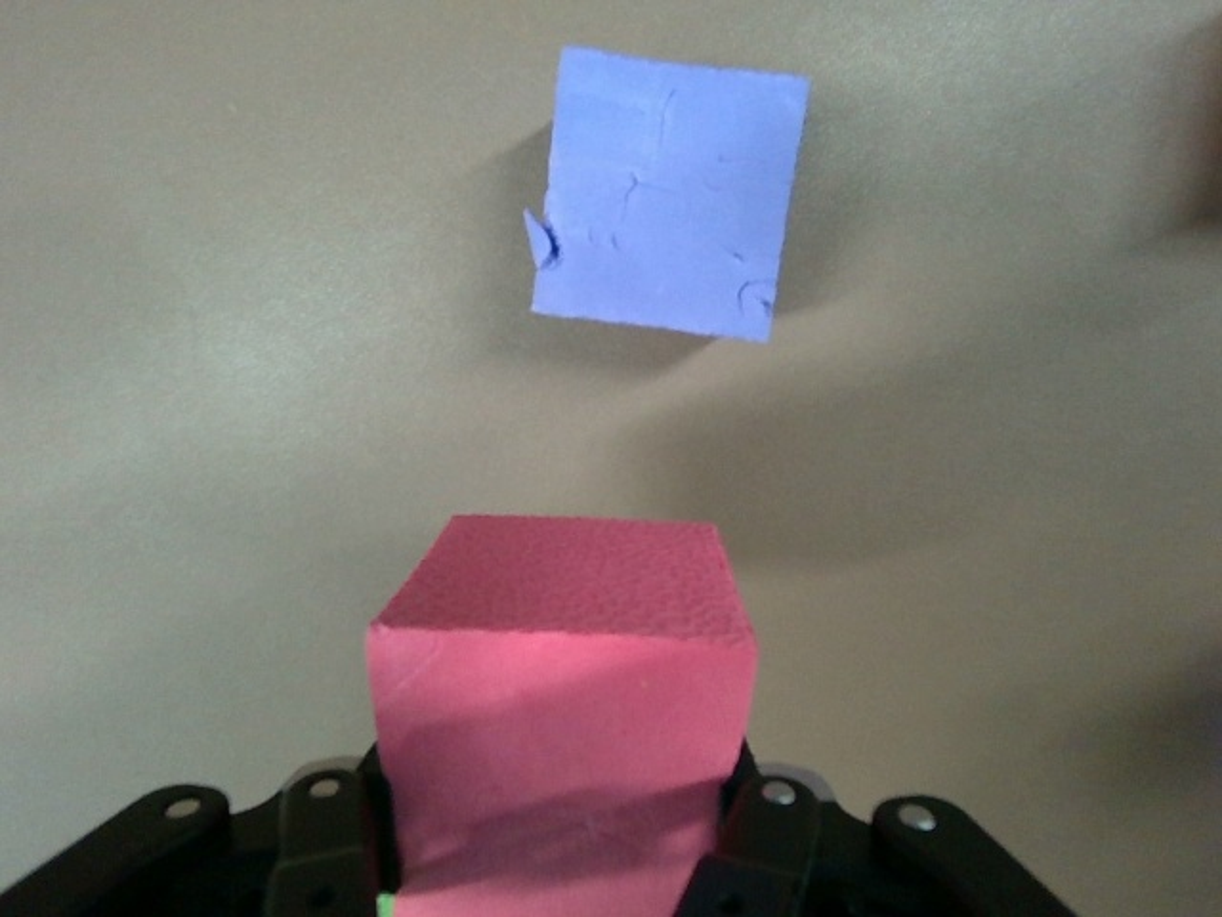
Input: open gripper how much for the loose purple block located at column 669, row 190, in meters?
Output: 0.059 m.
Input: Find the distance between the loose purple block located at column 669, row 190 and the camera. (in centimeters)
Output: 17.7 cm.
